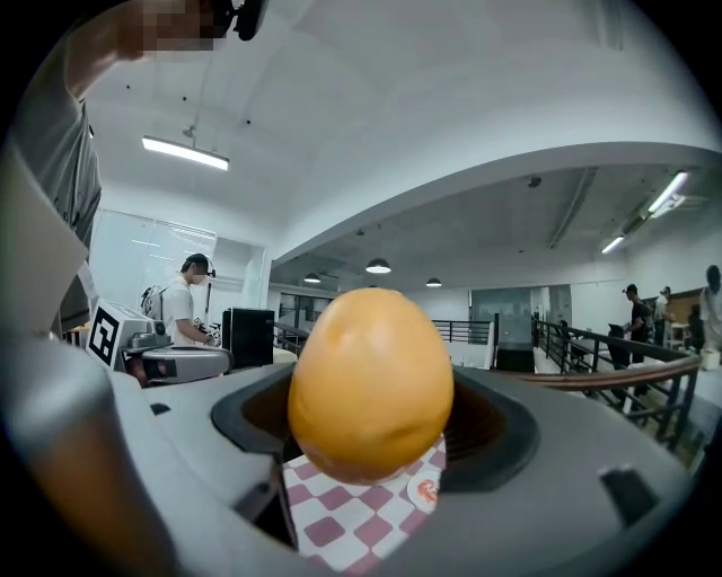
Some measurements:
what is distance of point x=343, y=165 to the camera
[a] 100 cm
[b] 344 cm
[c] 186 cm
c
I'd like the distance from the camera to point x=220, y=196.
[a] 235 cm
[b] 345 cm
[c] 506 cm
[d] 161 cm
a
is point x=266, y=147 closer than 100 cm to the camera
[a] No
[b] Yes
a
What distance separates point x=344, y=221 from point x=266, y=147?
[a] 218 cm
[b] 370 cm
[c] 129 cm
a
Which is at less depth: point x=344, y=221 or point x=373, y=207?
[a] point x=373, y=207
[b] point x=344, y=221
a
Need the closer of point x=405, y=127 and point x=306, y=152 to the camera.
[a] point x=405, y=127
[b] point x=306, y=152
a
